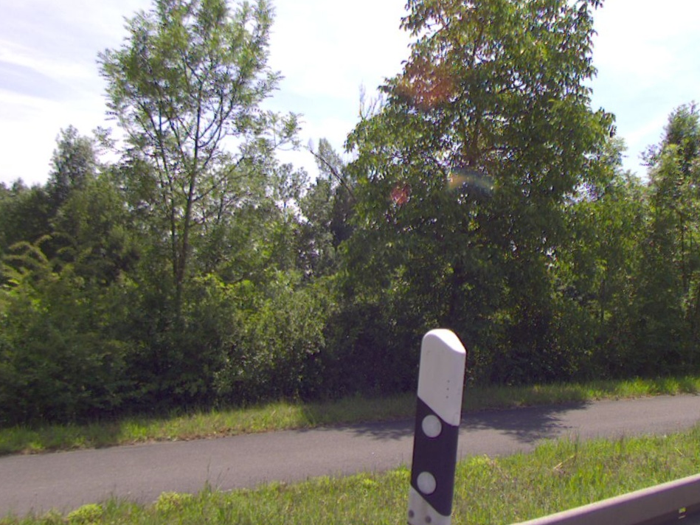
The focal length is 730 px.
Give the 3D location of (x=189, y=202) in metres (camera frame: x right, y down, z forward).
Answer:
(-2.12, -0.76, 9.86)

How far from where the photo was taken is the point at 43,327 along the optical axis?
8.90 m

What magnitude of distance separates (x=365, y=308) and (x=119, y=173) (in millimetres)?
4168

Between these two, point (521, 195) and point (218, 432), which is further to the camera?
point (521, 195)

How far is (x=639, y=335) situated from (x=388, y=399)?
6.85 meters

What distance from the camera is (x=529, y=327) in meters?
14.1

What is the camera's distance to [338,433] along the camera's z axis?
836 cm

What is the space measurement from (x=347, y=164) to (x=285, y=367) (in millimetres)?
4112

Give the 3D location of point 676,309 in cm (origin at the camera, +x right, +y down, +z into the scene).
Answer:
(745, 102, 1652)

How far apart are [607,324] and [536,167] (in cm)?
369

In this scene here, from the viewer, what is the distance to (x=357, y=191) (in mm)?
11075

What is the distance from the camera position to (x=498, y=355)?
12.9 m

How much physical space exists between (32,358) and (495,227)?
706 cm

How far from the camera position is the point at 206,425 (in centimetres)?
864

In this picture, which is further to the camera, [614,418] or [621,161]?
[621,161]

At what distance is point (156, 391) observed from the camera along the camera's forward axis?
1005 cm

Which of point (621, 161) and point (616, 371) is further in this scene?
point (621, 161)

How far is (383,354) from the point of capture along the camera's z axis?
12.4 metres

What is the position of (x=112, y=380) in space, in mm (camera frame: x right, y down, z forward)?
(-3260, 1568, 10057)

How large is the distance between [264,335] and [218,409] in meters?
1.14

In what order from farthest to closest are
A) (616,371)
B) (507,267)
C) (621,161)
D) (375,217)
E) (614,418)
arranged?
(621,161) > (616,371) > (375,217) > (507,267) > (614,418)

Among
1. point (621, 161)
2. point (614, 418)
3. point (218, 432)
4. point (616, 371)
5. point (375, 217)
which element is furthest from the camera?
point (621, 161)

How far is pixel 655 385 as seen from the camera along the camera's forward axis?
1224 cm
